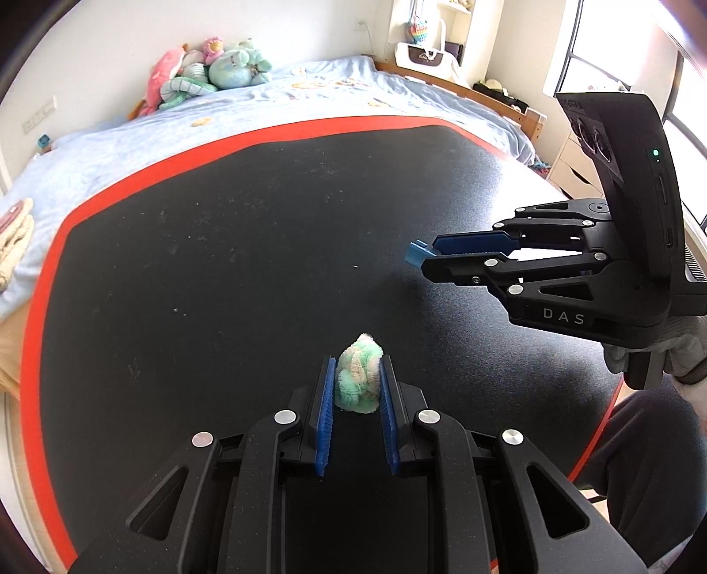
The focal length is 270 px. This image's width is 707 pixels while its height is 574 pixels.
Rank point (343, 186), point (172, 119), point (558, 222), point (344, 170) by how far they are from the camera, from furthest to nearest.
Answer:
point (172, 119) > point (344, 170) > point (343, 186) > point (558, 222)

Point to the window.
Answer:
(587, 58)

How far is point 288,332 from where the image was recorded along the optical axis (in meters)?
0.15

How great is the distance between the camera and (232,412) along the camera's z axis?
0.12m

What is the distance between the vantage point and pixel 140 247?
18.2cm

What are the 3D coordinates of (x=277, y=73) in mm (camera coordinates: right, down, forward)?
(-388, -1105, 939)

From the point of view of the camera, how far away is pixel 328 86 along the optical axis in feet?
2.71

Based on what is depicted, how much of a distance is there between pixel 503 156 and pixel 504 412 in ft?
1.40

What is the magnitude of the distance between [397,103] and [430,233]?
0.78m

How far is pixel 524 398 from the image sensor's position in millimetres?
141

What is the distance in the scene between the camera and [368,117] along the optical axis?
0.39 metres

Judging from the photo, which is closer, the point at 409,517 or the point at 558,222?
the point at 409,517

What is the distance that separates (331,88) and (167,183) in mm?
877

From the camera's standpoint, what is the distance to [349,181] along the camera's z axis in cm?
25.3

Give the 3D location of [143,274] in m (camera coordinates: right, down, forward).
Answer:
(-0.169, -0.019, 0.165)

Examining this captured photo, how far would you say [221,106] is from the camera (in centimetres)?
62.8

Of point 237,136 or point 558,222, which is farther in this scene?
point 237,136

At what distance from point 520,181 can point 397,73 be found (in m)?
1.22
